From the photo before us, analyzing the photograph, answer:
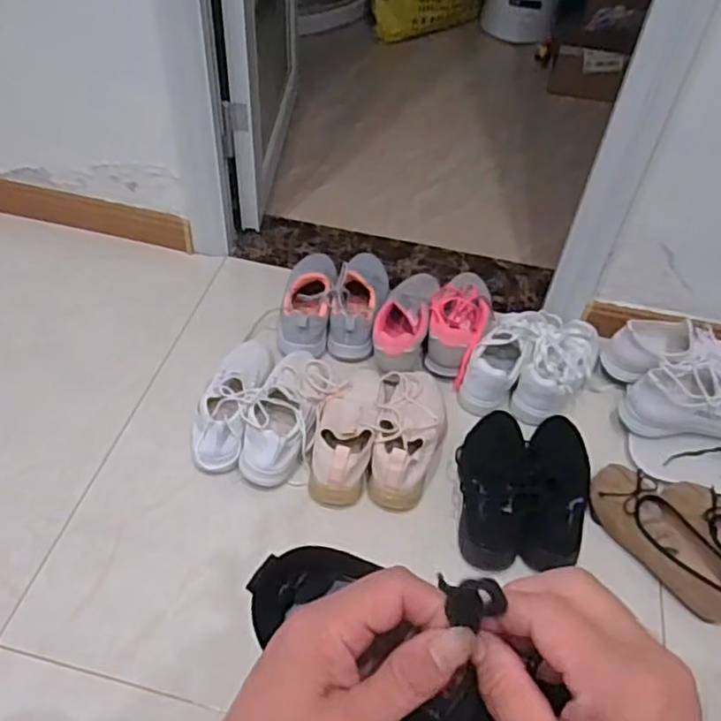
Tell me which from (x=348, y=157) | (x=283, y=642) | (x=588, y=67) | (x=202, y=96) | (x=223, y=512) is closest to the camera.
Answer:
(x=283, y=642)

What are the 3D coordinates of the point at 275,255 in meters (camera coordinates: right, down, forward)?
(-0.165, -0.203, 1.296)

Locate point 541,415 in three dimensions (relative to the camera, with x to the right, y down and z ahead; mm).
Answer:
(286, 87, 1059)

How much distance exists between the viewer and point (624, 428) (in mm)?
1052

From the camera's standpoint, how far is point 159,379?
1.087 m

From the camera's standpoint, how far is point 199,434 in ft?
3.175

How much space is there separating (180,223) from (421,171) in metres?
0.616

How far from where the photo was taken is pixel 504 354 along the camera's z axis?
110.8cm

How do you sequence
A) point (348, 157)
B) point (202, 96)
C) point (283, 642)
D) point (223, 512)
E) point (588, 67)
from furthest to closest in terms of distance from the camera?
point (588, 67) → point (348, 157) → point (202, 96) → point (223, 512) → point (283, 642)

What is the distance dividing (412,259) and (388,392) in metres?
0.372

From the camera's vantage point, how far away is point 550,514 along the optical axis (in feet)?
2.969

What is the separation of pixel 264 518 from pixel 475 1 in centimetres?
178.9

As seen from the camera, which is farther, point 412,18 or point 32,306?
point 412,18

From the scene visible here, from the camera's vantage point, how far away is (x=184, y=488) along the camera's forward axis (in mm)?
948

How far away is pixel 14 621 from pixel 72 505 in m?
0.163

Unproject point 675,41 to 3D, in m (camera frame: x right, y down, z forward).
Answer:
(0.404, -0.410, 0.858)

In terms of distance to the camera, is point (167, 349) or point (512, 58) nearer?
point (167, 349)

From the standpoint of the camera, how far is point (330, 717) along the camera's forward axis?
241 millimetres

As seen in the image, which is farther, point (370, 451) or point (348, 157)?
point (348, 157)

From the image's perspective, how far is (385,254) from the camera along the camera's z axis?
1.344 meters

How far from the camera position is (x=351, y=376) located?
1.063 m

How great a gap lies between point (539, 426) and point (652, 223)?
0.373 meters

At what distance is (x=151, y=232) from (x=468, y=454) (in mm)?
750
